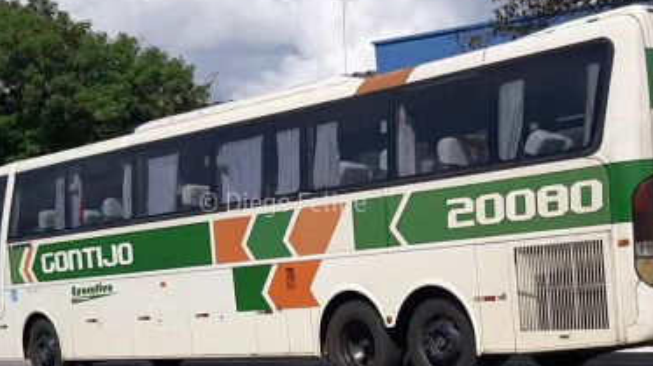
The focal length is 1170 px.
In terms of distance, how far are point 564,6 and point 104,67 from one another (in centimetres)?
1552

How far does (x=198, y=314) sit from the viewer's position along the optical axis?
14.6 metres

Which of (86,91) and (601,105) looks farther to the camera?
(86,91)

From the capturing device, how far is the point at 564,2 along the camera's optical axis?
1939cm

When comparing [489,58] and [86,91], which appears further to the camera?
[86,91]

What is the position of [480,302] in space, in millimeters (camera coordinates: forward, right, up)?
(11128, 1478, -1144)

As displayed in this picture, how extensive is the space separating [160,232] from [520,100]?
19.3 feet

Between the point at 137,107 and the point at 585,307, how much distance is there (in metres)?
22.7

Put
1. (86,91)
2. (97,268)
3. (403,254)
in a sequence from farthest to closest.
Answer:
(86,91)
(97,268)
(403,254)

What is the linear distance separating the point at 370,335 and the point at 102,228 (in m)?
5.06

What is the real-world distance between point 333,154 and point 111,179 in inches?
172

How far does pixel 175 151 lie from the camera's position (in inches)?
581

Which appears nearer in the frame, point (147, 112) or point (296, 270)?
point (296, 270)

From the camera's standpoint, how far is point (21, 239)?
1782 centimetres

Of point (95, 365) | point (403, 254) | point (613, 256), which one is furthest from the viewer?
point (95, 365)

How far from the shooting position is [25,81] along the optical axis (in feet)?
100

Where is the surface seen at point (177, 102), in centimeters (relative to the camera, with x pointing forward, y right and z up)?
(3264, -409, 222)

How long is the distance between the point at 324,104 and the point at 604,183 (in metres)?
3.76

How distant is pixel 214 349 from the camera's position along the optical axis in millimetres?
14384

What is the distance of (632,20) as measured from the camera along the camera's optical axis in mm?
10149

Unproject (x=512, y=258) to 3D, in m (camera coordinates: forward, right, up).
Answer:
(10.89, 1.74, -0.71)

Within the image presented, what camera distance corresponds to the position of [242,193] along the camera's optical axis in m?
13.8
